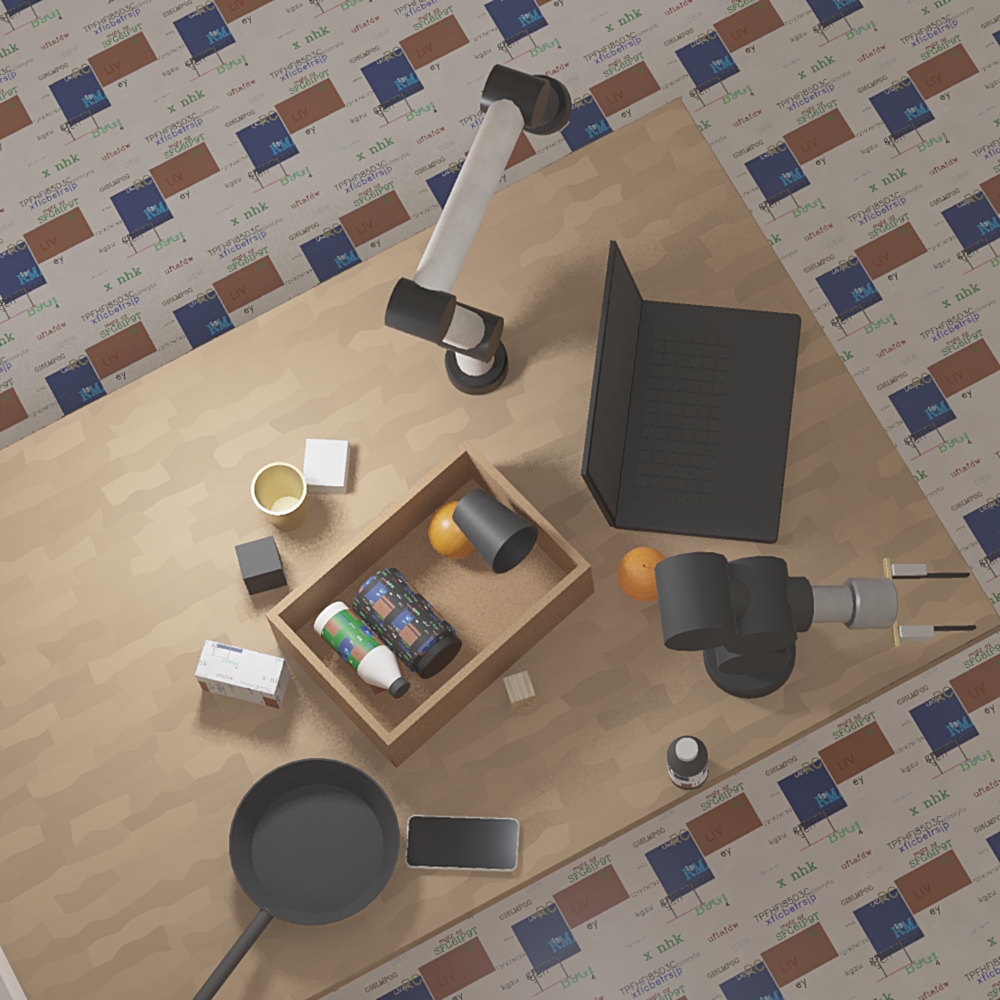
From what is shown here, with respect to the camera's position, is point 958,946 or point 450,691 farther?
point 958,946

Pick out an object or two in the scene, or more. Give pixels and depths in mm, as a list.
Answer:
- bottle (360,649): 5365 mm
- pan (308,849): 5389 mm

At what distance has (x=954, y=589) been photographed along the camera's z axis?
5.455 m

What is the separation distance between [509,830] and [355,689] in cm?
30.4

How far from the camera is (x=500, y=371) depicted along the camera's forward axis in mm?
5573

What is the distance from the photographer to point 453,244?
5.148m

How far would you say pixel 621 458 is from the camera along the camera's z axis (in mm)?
5526

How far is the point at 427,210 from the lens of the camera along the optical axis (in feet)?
20.882

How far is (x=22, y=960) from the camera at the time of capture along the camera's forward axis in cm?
536.8

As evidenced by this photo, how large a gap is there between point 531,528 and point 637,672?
0.258 m

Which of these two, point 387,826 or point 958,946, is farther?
point 958,946

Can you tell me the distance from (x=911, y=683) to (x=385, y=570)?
105.0cm

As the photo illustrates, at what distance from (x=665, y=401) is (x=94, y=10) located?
1.504 m

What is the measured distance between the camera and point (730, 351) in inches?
219.86

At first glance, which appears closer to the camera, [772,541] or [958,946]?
[772,541]

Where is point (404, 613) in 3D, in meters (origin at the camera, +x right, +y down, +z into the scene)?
(-0.133, 0.158, 5.366)

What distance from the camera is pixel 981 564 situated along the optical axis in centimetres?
609.9

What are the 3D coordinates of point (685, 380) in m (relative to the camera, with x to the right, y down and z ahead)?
(0.269, -0.173, 5.574)
